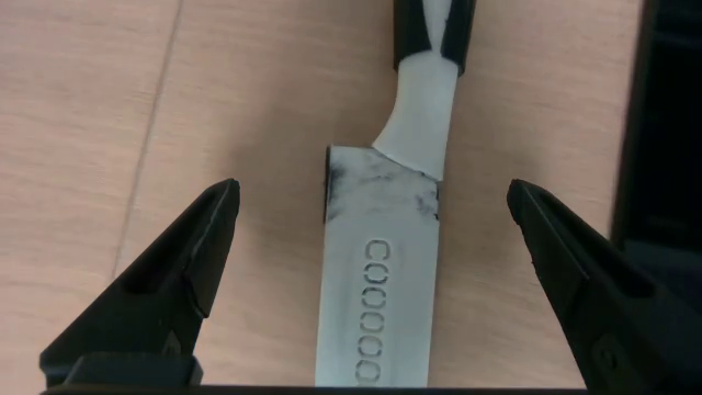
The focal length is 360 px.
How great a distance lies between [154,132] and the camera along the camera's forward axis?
17.0cm

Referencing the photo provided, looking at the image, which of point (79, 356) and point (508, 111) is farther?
point (508, 111)

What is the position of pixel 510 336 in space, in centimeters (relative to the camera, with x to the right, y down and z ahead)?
(7.1, 6.2, 15.9)

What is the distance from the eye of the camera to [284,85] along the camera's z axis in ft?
0.57

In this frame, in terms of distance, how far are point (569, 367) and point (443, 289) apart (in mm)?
64

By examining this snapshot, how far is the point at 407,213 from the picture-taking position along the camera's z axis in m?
0.15

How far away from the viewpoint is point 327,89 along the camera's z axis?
0.17 meters

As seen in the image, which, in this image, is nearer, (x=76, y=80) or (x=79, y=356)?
(x=79, y=356)

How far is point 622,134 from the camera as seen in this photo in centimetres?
16.7

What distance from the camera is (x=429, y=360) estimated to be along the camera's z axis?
0.16m

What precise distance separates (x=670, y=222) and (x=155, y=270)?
207 millimetres

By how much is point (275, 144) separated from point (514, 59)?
122 millimetres

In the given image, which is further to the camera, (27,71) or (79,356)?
(27,71)

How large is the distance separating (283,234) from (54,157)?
0.382ft

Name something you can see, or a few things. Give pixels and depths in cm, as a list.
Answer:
- knife [377, 252]: 14.7 cm

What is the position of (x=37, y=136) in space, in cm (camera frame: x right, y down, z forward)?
(-15.0, -2.9, 17.1)

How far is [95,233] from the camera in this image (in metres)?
0.17

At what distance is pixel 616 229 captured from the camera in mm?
163
